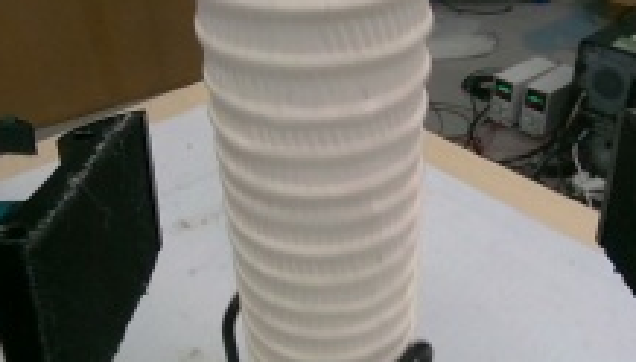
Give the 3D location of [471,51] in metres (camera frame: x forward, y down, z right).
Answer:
(2.423, -0.498, 0.589)

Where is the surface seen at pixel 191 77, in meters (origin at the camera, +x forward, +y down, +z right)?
(2.301, -0.374, -0.456)

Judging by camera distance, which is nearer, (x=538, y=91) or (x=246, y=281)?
(x=246, y=281)

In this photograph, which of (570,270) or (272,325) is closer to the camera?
(272,325)

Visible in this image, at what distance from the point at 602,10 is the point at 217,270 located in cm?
269.8

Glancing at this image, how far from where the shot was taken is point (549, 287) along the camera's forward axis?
0.476 meters

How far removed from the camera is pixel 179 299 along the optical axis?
0.484 metres

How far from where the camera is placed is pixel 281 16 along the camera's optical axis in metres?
0.173

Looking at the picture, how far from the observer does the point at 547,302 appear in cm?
46.5

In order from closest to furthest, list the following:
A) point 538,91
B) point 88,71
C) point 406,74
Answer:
point 406,74 < point 538,91 < point 88,71

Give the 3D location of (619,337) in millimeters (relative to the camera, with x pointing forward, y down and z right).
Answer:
(434, 108, 209)

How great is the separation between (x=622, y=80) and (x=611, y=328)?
1276mm

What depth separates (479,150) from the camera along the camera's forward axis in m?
1.869

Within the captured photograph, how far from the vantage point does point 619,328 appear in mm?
440

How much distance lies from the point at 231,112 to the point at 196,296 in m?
0.312

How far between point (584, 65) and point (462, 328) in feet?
4.434

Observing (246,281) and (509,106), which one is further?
(509,106)

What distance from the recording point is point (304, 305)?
0.236 meters

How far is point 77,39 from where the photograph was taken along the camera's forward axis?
202.1cm

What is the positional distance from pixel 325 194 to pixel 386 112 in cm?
3.3

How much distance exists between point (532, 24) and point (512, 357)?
2.452m

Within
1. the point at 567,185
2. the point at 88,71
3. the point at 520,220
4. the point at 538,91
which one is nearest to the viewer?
the point at 520,220

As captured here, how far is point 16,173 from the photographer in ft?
2.095
